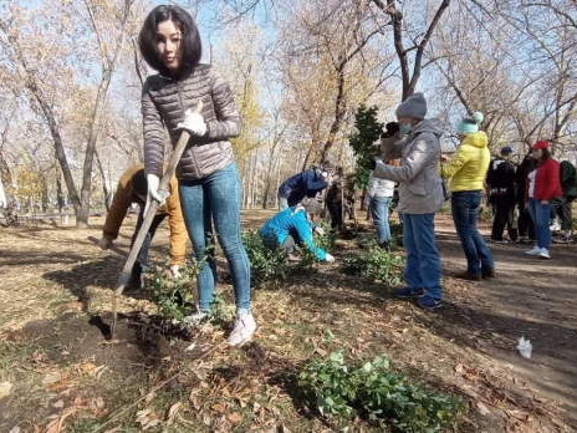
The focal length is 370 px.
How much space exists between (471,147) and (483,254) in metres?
1.32

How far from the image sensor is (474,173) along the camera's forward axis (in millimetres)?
4196

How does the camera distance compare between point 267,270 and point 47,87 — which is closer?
point 267,270

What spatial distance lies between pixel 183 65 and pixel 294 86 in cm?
1480

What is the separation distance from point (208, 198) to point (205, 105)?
0.61m

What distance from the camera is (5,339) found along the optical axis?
254 cm

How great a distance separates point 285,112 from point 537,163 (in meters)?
18.8

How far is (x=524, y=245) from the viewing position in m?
7.42

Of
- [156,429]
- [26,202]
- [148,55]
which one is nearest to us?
[156,429]

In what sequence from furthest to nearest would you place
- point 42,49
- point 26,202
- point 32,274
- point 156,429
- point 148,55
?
point 26,202, point 42,49, point 32,274, point 148,55, point 156,429

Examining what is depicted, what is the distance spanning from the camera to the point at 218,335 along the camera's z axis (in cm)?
263

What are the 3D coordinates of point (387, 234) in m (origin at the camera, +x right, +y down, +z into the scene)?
(1.55, 0.28, 5.87)

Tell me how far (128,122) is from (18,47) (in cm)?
1940

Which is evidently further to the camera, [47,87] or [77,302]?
[47,87]

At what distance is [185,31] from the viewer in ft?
7.42

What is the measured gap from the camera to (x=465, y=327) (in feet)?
10.3

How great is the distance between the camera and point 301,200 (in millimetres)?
5759

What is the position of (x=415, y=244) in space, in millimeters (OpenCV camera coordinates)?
(1180, 259, 3476)

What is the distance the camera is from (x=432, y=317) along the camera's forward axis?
326cm

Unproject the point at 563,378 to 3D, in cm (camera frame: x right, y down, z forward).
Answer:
(179, 105, 246)

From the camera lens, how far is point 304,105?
1714cm

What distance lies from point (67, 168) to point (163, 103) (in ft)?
45.3

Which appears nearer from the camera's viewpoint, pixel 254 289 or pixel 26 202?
pixel 254 289
